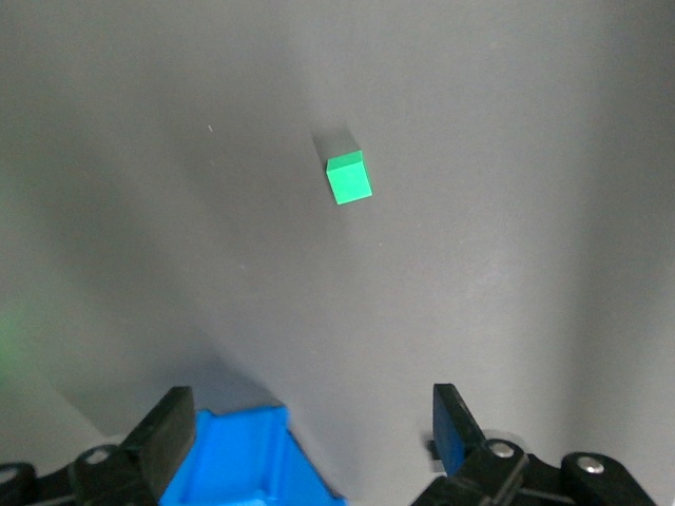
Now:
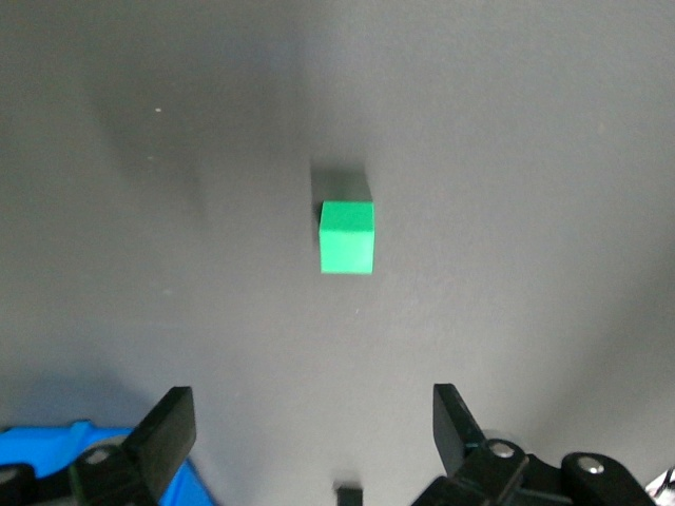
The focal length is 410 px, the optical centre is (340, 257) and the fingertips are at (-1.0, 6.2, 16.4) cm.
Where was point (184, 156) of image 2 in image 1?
[232, 154]
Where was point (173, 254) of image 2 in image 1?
[239, 232]
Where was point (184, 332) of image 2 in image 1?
[261, 300]
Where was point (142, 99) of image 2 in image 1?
[199, 123]
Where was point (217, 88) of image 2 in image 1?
[240, 101]
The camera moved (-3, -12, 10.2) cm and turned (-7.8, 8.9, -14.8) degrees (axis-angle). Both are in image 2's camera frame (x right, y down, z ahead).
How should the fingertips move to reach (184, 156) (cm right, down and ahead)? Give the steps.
In image 1: (232, 154)
Lens distortion: small
With the camera's turn undone = (232, 154) rotated by (7.8, -8.9, 14.8) degrees = (195, 50)
Parallax in y = 50 - 156 = -106 px
Pixels from centre = 50 - 257 = -207 px
Depth = (focal length × move down - pixels from centre × move ahead) / parallax = (410 × (-12) - (-207) × 10.2) / (-106) = (-4920 - (-2111.4)) / (-106) = -2808.6 / (-106) = 26.5 cm
Right of the camera = (x - centre x) × depth / focal length = (184 - 340) × 26.5 / 410 = -10.1 cm
Down from the camera = (y - centre y) × depth / focal length = (156 - 257) × 26.5 / 410 = -6.5 cm
From the fingertips = (right, down, depth) - fingertips = (-10.1, -6.5, 26.5) - (-1.0, 6.2, 16.4) = (-9.1, -12.7, 10.1) cm
If I closed now, would that point be between the fingertips? no
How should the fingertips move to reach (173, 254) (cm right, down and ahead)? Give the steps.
In image 1: (239, 232)
Lens distortion: small
With the camera's turn undone = (239, 232) rotated by (7.8, -8.9, 14.8) degrees = (184, 137)
Parallax in y = 137 - 254 = -117 px
Pixels from centre = 137 - 257 = -120 px
Depth = (focal length × move down - pixels from centre × move ahead) / parallax = (410 × (-12) - (-120) × 10.2) / (-117) = (-4920 - (-1224)) / (-117) = -3696 / (-117) = 31.6 cm
Right of the camera = (x - centre x) × depth / focal length = (173 - 340) × 31.6 / 410 = -12.9 cm
Down from the camera = (y - centre y) × depth / focal length = (254 - 257) × 31.6 / 410 = -0.2 cm
From the fingertips = (right, down, depth) - fingertips = (-12.9, -0.2, 31.6) - (-1.0, 6.2, 16.4) = (-11.9, -6.4, 15.2) cm
If I closed now, would that point be between the fingertips? no
